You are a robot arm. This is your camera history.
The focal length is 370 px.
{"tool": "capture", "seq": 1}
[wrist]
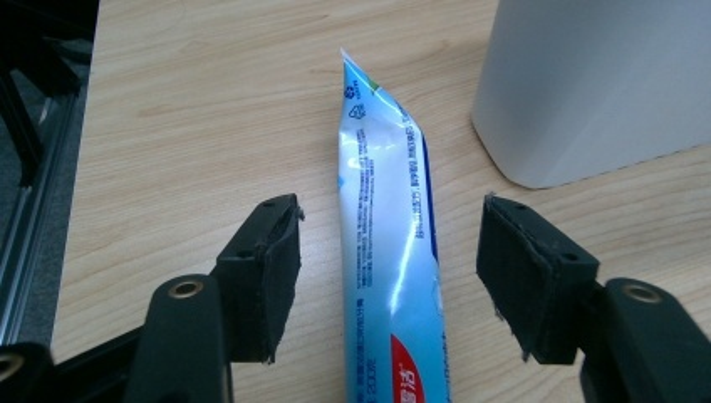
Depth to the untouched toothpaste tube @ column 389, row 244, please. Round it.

Roughly 6 inches.

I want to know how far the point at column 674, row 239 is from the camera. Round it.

7 inches or so.

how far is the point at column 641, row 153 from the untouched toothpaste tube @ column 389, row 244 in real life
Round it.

Around 6 inches, point to point.

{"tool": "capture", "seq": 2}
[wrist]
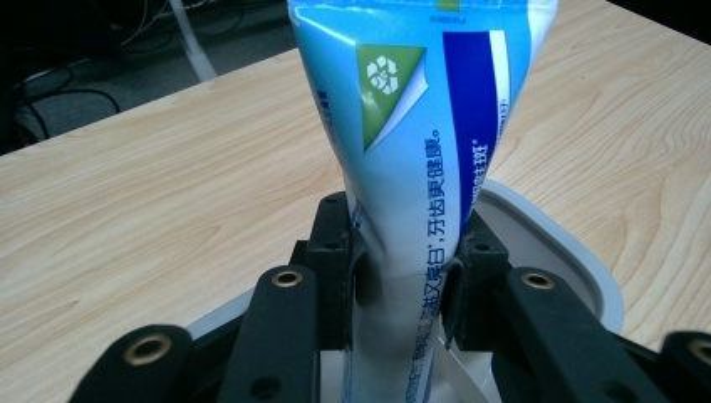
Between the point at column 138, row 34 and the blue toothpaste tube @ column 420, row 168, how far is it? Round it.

Just about 74 inches.

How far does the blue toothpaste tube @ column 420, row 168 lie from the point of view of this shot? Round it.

It's 3 inches away.

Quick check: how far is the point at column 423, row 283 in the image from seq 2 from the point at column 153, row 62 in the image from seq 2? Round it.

It's about 68 inches.

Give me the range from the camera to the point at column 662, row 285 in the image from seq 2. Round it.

9 inches from the camera.

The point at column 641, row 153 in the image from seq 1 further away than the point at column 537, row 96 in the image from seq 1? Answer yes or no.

Yes

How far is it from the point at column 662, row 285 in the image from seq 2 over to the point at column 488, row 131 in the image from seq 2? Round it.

Roughly 10 inches in a straight line.

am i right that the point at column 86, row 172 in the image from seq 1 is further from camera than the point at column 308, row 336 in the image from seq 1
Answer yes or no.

Yes

